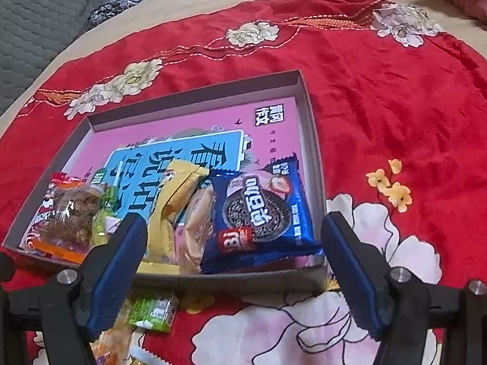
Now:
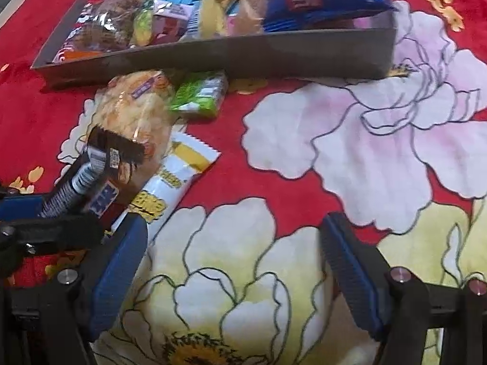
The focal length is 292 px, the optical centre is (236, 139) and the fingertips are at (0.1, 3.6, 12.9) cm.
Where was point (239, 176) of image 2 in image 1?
out of view
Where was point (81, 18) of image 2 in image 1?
[46, 202]
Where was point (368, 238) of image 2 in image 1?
out of view
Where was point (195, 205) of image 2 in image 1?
out of view
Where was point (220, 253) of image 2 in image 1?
out of view
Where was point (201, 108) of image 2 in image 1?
[155, 328]
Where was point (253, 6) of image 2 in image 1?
[194, 236]
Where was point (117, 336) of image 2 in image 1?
out of view
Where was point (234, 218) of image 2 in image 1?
out of view
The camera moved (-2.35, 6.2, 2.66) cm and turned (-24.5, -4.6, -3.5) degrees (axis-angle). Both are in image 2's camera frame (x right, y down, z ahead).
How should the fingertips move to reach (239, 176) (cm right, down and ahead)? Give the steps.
Same point in image 1: out of view, so can't triangulate
Estimated depth ≈ 15.1 cm
Right of the camera = (x - centre x) · depth / focal length = (239 - 236) · 15.1 / 292 = 0.2 cm
Down from the camera = (y - centre y) · depth / focal length = (176 - 139) · 15.1 / 292 = 1.9 cm
Offset = (right, down, depth) - fingertips = (0.2, 1.9, 15.1) - (0.1, 3.6, 12.9) = (0.1, -1.7, 2.2) cm
If I closed now, would that point be between the fingertips? no
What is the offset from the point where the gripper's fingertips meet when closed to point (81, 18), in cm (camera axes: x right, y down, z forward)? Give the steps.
Same point in image 1: (46, 202)
Lens distortion: too large to triangulate
Estimated depth ≈ 24.6 cm
Right of the camera ≈ -15.6 cm
Down from the camera ≈ -12.2 cm
Offset = (right, down, depth) - fingertips = (-15.6, -12.2, 24.6) - (0.1, 3.6, 12.9) = (-15.7, -15.8, 11.7) cm
If I closed now, would that point be between the fingertips? no
